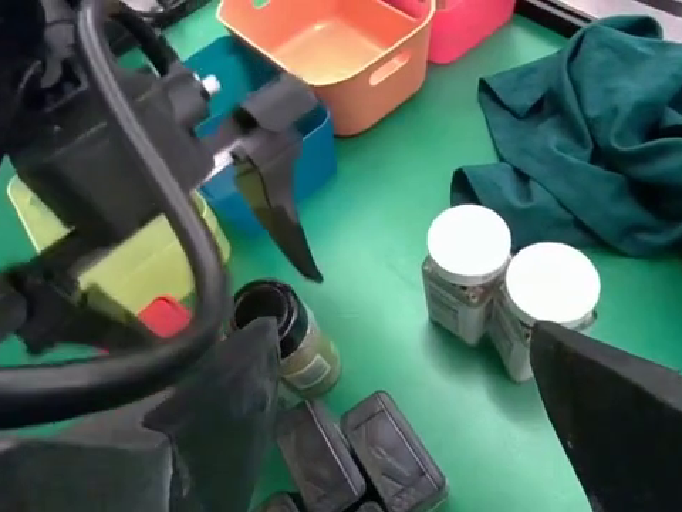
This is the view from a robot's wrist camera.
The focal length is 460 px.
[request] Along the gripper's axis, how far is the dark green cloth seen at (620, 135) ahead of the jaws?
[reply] 241 mm
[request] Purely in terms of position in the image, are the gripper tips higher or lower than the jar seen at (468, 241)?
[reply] lower
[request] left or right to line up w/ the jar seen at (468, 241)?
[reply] right
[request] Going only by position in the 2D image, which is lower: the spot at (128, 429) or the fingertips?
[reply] the spot at (128, 429)
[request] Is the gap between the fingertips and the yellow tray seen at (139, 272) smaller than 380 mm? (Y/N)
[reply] Y
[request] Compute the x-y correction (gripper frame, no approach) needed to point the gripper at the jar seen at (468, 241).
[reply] 47 mm to the right, then 24 mm down
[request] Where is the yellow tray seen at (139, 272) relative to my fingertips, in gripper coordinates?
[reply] 177 mm to the left, then 74 mm down, then 221 mm forward
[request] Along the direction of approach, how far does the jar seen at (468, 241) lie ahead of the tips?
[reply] 145 mm
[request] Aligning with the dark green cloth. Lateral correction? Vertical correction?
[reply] 173 mm to the right, then 23 mm up
